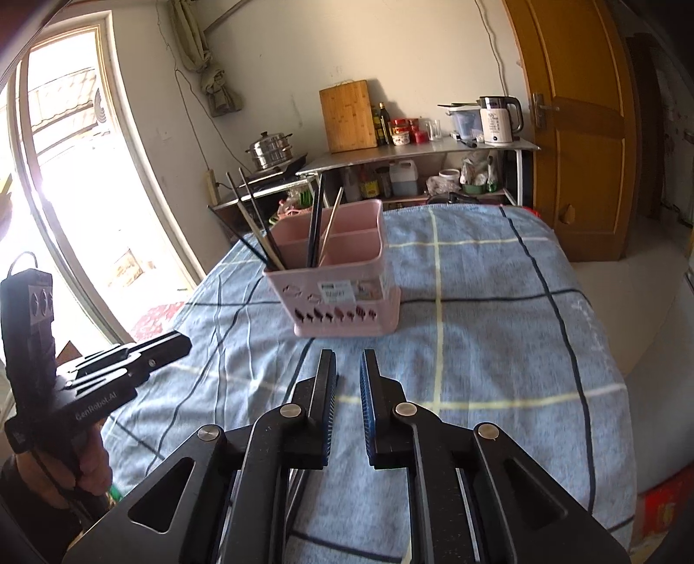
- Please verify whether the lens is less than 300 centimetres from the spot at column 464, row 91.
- yes
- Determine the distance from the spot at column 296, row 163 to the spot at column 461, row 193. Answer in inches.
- roughly 37.9 inches
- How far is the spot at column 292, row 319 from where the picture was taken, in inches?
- roughly 14.3 inches
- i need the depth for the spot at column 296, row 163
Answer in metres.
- roughly 1.424 metres
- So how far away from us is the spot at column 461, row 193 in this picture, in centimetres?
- roughly 133.1 centimetres
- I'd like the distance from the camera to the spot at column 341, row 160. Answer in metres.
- roughly 1.266 metres
